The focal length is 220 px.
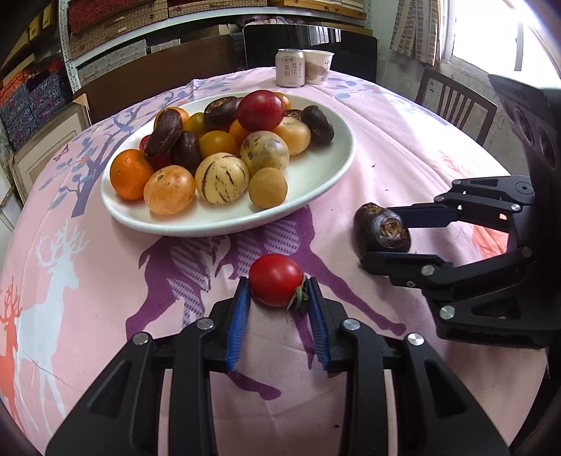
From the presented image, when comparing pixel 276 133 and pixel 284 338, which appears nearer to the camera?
pixel 284 338

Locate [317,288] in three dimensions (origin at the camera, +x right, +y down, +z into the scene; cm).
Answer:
(2.0, 2.8, 10.4)

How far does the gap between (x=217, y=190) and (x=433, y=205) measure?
15.4cm

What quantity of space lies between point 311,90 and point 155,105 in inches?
13.57

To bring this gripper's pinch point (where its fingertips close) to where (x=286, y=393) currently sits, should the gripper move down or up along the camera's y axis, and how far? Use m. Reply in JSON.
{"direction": "down", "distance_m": 0.051}

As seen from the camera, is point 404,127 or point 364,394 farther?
point 404,127

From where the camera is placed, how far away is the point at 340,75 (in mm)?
452

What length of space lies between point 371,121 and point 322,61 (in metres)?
0.221

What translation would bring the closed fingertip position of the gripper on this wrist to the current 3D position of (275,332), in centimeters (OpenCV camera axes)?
(-0.1, 2.3, -1.8)

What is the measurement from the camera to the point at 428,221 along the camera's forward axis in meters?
0.129

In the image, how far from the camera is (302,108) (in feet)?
0.792

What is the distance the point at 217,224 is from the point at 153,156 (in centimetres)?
9.6

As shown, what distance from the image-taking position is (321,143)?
202mm

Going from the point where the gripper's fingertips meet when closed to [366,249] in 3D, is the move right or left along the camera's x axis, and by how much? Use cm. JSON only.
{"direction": "right", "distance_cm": 5.9}

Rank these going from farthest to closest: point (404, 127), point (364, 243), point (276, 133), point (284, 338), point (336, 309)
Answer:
point (404, 127), point (276, 133), point (364, 243), point (284, 338), point (336, 309)

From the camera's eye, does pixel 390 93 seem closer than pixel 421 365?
No

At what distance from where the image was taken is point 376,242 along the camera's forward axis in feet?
0.415

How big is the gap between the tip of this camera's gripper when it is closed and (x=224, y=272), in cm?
3.6

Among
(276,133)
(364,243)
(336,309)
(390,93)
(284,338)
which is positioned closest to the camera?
(336,309)

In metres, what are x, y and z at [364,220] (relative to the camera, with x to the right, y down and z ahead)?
(0.058, -0.007, 0.135)

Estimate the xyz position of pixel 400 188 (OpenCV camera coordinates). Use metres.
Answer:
(0.122, -0.042, 0.186)

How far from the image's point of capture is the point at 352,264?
0.455 ft

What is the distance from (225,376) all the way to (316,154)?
198 mm

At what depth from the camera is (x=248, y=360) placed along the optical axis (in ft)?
0.336

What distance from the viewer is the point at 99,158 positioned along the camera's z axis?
0.246 meters

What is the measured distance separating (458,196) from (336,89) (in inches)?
15.14

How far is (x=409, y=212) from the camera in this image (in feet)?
0.444
